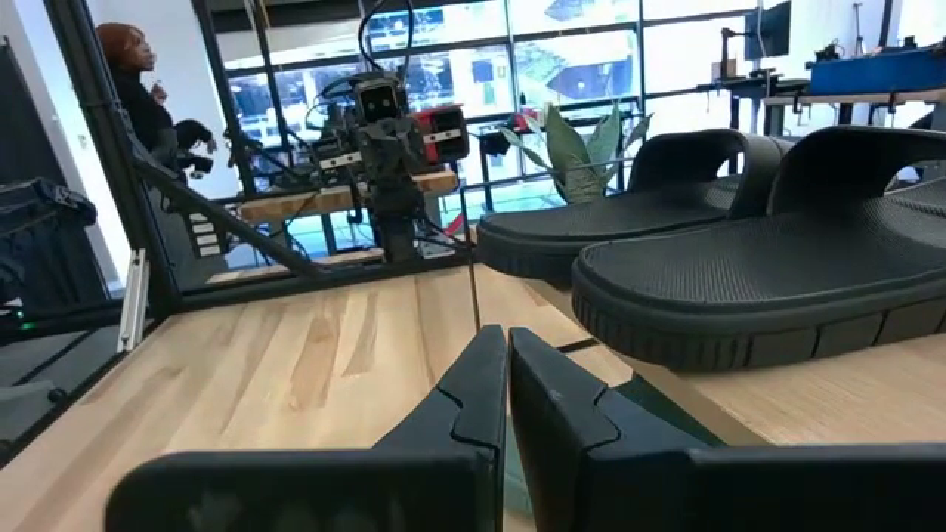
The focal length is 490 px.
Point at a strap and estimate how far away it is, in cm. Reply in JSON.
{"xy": [843, 163], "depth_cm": 22.7}
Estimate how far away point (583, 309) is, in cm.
17.7
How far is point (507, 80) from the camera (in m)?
4.251
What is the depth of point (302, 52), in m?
3.597
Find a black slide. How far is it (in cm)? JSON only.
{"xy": [677, 198], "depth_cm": 30.2}
